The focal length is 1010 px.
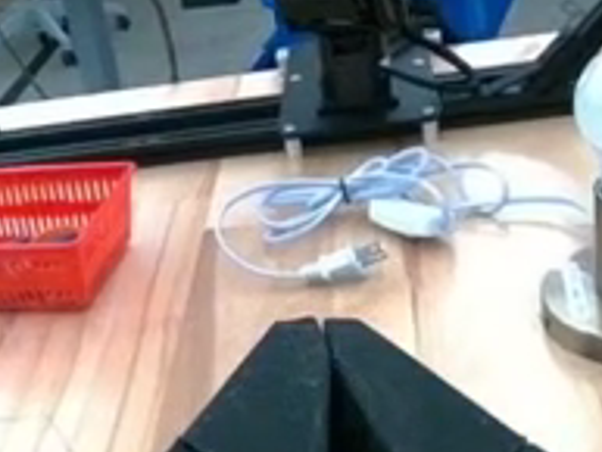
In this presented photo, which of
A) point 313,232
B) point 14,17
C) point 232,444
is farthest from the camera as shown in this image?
point 14,17

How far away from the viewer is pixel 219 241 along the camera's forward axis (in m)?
0.698

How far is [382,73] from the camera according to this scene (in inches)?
31.54

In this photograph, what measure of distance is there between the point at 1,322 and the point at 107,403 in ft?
0.431

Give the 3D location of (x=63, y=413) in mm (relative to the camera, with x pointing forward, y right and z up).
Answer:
(558, -133, -104)

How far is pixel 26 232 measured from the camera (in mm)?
734

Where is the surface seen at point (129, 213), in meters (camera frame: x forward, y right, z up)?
(0.713, -0.123, 0.009)

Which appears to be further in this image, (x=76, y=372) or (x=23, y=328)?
(x=23, y=328)

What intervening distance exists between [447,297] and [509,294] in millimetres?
36

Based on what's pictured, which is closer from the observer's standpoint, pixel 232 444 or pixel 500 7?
pixel 232 444

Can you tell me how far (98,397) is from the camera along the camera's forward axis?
0.566 metres

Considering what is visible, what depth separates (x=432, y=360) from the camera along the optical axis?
0.554 metres

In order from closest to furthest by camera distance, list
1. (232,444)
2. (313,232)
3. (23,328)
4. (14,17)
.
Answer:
(232,444) → (23,328) → (313,232) → (14,17)

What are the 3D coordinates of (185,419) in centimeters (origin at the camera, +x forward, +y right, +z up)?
(53.8, -6.3, -10.3)

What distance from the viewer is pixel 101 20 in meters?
2.442

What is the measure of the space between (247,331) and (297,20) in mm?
267

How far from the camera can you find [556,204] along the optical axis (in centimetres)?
67.7

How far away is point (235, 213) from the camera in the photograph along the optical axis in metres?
0.730

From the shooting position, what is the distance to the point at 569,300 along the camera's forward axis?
1.820 feet

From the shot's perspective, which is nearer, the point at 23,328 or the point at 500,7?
the point at 23,328

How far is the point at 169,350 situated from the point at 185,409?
58 mm

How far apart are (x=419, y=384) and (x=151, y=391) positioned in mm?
492

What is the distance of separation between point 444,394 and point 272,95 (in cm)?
81.2
